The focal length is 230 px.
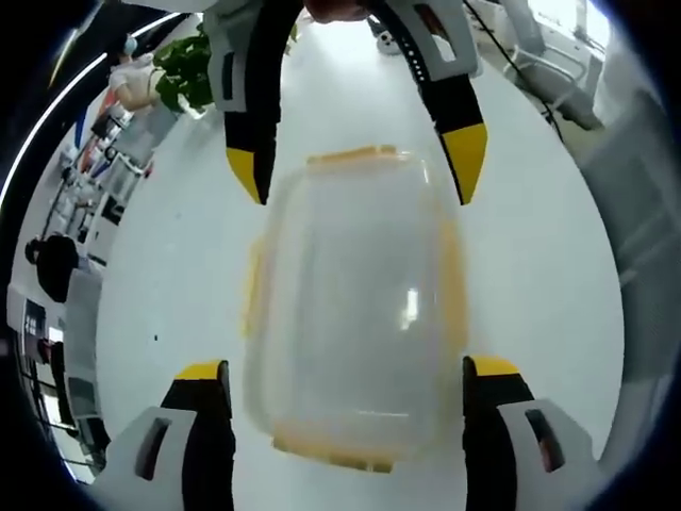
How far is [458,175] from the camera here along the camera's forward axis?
0.101 meters

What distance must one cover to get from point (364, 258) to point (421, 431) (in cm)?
14.9

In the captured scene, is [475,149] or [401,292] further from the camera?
[401,292]

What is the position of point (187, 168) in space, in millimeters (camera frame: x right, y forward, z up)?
(-350, 383, 193)

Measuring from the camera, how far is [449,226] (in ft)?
0.575

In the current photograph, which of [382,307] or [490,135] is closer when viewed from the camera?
[382,307]

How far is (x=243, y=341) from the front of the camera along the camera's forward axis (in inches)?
7.56

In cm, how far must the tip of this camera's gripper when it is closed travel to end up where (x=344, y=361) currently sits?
4.8

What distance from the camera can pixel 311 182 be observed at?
0.237m

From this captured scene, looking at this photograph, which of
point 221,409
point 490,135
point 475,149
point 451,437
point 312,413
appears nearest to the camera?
point 221,409

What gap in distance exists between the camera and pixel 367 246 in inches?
7.49

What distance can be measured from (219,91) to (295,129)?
9.18 inches

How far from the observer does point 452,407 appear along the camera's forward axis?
0.124 meters

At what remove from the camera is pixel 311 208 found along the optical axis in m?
0.223

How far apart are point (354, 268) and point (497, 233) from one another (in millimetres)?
127

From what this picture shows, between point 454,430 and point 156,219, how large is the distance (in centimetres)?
58.2

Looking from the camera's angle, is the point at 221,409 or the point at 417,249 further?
the point at 417,249

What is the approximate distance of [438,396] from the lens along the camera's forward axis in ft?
0.429

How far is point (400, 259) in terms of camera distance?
7.01 inches

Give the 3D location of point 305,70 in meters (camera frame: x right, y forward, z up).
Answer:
(-0.096, 0.401, 0.443)

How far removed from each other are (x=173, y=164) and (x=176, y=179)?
0.116 meters

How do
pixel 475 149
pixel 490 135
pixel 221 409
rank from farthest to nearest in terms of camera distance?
pixel 490 135 > pixel 475 149 > pixel 221 409

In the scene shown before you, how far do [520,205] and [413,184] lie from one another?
0.108 meters

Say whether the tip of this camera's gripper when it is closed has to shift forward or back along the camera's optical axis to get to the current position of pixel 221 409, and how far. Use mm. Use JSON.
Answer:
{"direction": "back", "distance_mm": 64}

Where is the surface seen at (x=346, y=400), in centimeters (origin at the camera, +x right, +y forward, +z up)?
(0.0, 14.9, -11.1)

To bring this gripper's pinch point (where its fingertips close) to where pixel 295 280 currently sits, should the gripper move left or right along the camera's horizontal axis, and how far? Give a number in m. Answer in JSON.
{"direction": "left", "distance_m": 0.043}

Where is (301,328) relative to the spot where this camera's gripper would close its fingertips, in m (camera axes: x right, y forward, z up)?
(-0.035, 0.057, -0.010)
